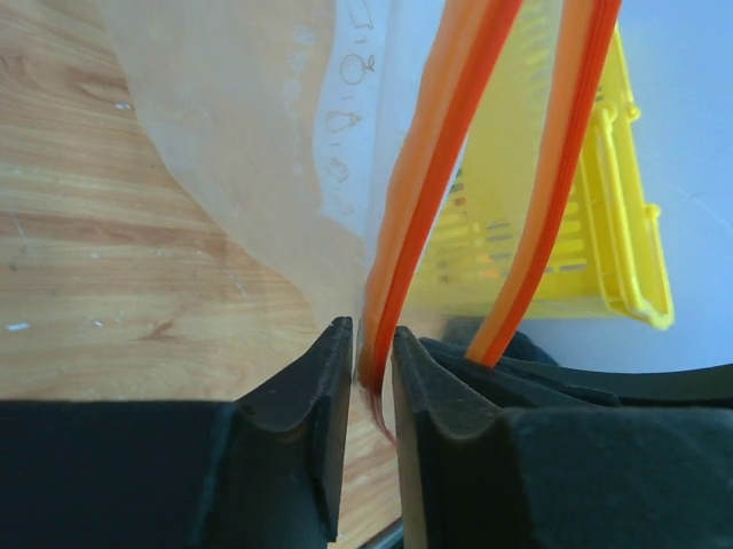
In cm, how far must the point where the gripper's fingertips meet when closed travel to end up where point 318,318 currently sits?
25.3

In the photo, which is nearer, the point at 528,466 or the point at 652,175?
the point at 528,466

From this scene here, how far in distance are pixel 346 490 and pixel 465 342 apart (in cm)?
24.1

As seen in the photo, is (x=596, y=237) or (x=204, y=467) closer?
(x=204, y=467)

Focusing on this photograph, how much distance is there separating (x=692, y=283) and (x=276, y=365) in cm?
54.7

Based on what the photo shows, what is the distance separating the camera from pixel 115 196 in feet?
0.898

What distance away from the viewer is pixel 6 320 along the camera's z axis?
22.1 centimetres

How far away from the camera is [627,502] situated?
1.20 inches

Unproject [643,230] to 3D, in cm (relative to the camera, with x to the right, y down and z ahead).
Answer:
(35.0, -6.3, 57.5)

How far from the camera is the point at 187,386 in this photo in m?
0.291

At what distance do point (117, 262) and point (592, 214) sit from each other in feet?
1.082

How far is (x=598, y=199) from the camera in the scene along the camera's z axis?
334 mm

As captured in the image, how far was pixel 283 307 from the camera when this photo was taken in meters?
0.369

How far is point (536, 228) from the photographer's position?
126 millimetres

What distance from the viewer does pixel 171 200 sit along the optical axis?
0.304 m

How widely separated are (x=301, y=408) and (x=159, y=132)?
11.28 inches

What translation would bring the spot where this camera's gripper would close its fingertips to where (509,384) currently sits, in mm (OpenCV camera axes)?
(46, 17, 0)

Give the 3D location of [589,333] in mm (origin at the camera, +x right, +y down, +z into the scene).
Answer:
(315, 80, 651)

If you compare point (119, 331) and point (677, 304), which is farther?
point (677, 304)

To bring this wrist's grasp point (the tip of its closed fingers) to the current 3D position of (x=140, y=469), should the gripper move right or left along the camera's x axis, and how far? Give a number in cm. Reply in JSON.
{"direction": "left", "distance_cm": 1.6}

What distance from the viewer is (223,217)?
33.2 centimetres

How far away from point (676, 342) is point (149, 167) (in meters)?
0.643

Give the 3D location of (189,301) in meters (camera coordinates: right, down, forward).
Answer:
(-0.125, 0.015, 0.303)

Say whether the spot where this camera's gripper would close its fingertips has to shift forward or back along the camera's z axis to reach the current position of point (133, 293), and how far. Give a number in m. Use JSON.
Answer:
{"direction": "forward", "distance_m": 0.124}

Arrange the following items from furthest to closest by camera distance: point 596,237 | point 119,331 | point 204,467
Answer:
point 596,237 → point 119,331 → point 204,467

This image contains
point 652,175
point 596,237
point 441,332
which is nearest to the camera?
point 596,237

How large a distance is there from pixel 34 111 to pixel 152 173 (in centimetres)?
6.9
